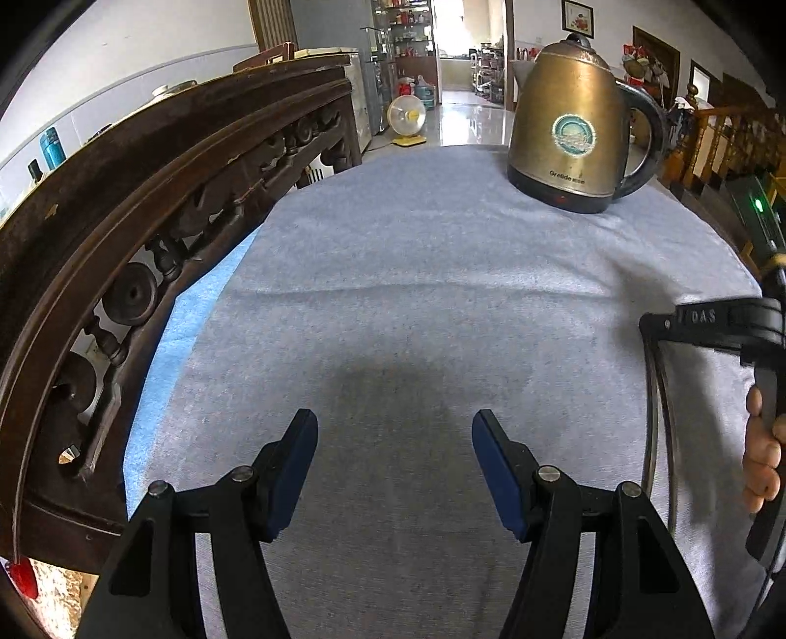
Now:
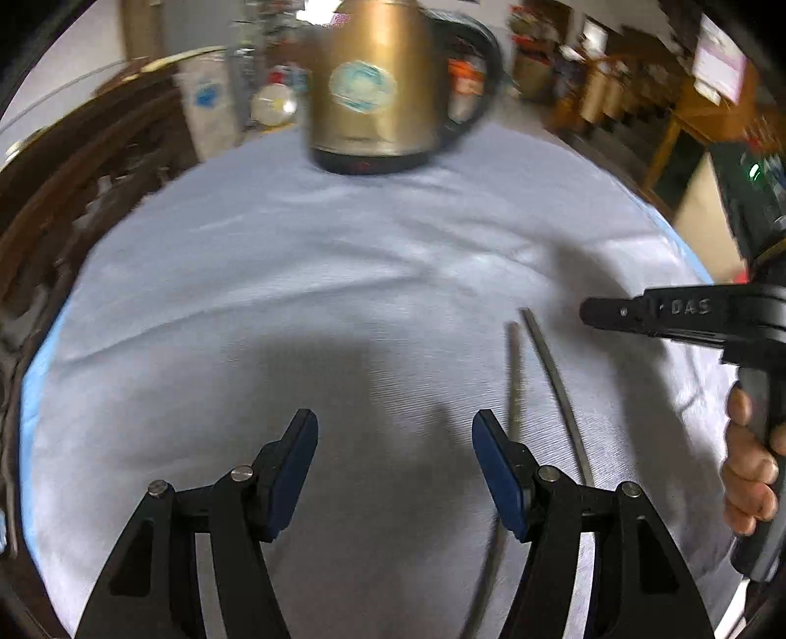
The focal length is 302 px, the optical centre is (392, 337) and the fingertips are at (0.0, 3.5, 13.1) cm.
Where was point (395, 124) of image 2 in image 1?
[588, 170]
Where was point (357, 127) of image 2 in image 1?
[563, 165]
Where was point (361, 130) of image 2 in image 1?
[565, 168]
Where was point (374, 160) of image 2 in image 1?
[568, 196]
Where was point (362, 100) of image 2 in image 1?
[572, 145]
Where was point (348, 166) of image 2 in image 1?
[547, 195]
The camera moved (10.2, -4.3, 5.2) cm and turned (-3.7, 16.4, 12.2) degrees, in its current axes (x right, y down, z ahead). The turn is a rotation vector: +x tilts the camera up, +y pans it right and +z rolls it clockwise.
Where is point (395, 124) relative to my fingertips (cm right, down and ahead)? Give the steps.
Same point in image 1: (588, 170)
Lens distortion: too large to triangulate
Estimated depth: about 23.9 cm
Right of the camera: about 0.3 cm
Down from the camera: about -20.6 cm
Offset = (right, down, depth) - fingertips = (0.3, -20.6, 23.9) - (0.0, 3.5, 13.1) = (0.3, -24.1, 10.8) cm
Would the fingertips close on that exact spot? no
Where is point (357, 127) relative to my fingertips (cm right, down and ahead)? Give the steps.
Same point in image 1: (563, 165)
Lens distortion: too large to triangulate
Estimated depth: about 23.8 cm
Right of the camera: about -3.3 cm
Down from the camera: about -20.2 cm
Offset = (right, down, depth) - fingertips = (-3.3, -20.2, 23.8) - (0.0, 3.5, 13.1) = (-3.3, -23.7, 10.7) cm
Would the fingertips close on that exact spot? no
